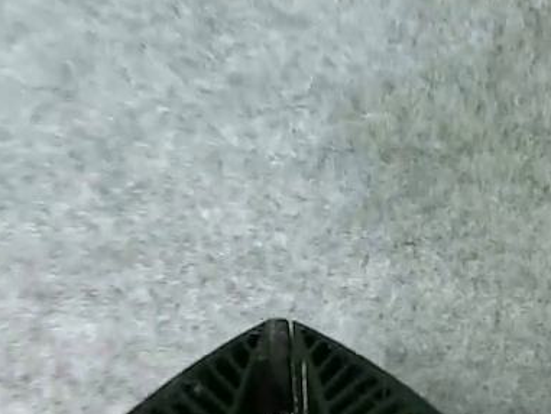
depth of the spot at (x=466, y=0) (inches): 6.8
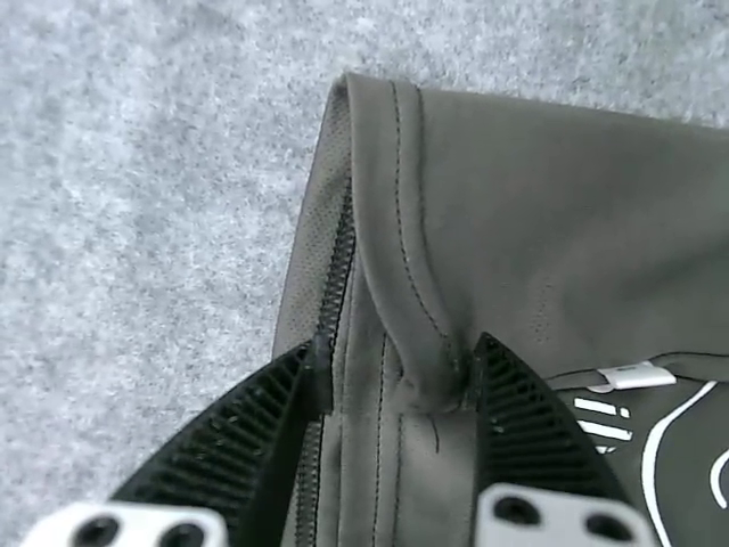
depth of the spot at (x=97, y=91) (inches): 5.5
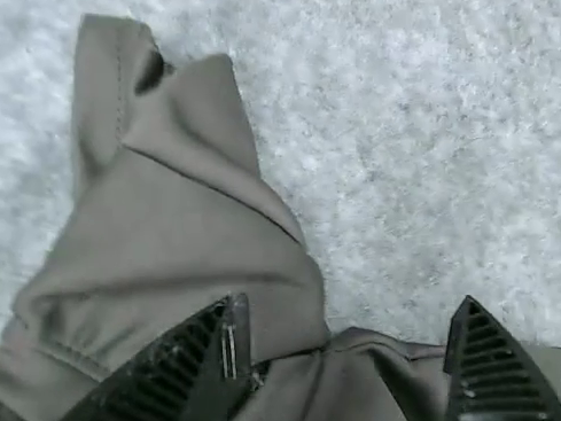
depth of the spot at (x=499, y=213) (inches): 7.5
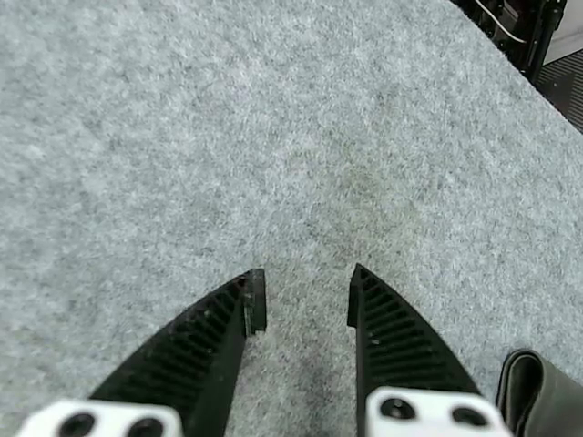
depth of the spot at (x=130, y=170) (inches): 5.4
